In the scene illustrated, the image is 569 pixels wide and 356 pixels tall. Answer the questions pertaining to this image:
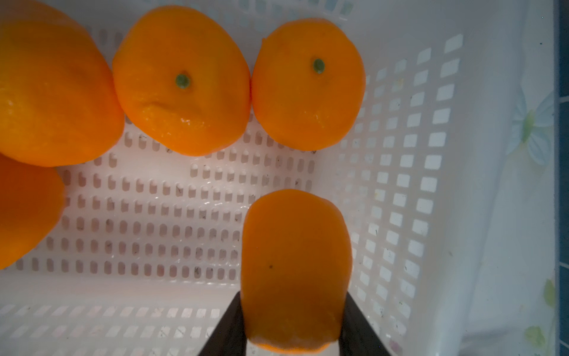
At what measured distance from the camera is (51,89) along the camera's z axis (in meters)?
0.09

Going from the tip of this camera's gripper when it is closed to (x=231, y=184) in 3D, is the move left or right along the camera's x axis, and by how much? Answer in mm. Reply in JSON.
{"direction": "left", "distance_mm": 47}

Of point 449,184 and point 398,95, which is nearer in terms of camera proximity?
point 449,184

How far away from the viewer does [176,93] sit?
0.10 m

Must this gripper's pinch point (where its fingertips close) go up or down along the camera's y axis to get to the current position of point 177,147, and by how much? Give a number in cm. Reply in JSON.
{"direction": "up", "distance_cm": 6.9}

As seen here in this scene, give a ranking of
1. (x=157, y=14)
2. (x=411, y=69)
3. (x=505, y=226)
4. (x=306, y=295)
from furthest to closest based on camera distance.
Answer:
(x=505, y=226) → (x=411, y=69) → (x=157, y=14) → (x=306, y=295)

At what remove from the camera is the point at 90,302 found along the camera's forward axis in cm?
16.3

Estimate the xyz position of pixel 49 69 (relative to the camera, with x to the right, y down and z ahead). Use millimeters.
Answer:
(-104, -46, 87)

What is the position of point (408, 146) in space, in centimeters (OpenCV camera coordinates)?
(7.5, -2.1, 12.3)

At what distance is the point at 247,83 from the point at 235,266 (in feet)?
0.47

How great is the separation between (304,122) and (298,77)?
0.074ft

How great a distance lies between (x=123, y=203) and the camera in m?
0.16

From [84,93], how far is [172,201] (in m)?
0.09

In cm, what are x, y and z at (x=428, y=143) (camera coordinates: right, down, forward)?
(8.0, -2.1, 11.3)

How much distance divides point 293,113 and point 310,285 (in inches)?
3.23

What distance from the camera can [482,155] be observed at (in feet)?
0.32

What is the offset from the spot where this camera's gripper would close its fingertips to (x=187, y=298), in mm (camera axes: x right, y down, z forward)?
(-88, 45, 81)

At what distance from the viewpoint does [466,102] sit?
9.8cm

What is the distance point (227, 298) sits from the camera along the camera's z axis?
0.18 meters

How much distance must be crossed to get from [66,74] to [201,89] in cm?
5.8

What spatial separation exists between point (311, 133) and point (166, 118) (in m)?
0.08

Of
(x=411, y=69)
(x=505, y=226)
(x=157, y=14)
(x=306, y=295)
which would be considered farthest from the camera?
(x=505, y=226)

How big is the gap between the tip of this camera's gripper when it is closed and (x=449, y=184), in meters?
0.10

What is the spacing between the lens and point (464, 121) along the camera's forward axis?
99 mm

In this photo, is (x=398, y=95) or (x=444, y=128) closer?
(x=444, y=128)

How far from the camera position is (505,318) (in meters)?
0.24
